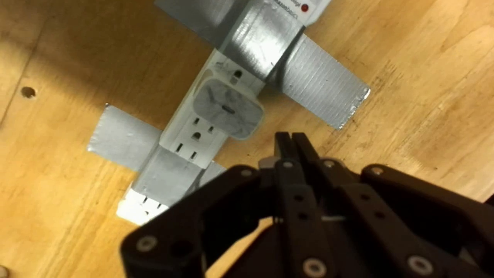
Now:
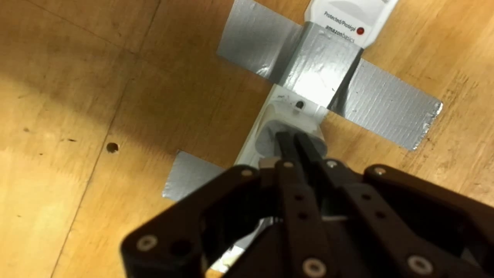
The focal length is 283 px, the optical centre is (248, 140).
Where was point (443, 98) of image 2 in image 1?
[372, 85]
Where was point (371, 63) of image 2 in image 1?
[312, 41]
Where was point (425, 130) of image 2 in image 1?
[352, 112]
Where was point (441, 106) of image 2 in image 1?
[369, 91]
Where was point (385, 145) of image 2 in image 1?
[315, 122]
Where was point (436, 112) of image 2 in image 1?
[363, 97]
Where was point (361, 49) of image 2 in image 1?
[303, 27]
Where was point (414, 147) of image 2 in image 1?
[340, 127]
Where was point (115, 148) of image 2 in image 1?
[32, 93]
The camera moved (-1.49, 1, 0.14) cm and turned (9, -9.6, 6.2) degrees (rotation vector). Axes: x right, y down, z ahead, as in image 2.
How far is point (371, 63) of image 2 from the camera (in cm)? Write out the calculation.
In image 1: (312, 41)
Lens distortion: small
Without the rotation = (312, 41) rotated by (-9, 9.6, -6.2) degrees = (351, 76)
Disparity in x = 351 - 371 = -20 px
Pixels from centre = 351 - 248 = 103 px
Depth = (focal length * move right - pixels from centre * move ahead) / disparity = (283 * (-1.49) - 103 * 0.14) / (-20) = (-421.67 - 14.42) / (-20) = -436.09 / (-20) = 21.8 cm
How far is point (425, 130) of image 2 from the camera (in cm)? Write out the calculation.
In image 1: (352, 112)
Lens distortion: small
Without the rotation = (352, 112) rotated by (-9, 9.6, -6.2) degrees = (407, 142)
Disparity in x = 407 - 425 = -18 px
Pixels from centre = 407 - 248 = 159 px
Depth = (focal length * move right - pixels from centre * move ahead) / disparity = (283 * (-1.49) - 159 * 0.14) / (-18) = (-421.67 - 22.26) / (-18) = -443.93 / (-18) = 24.7 cm
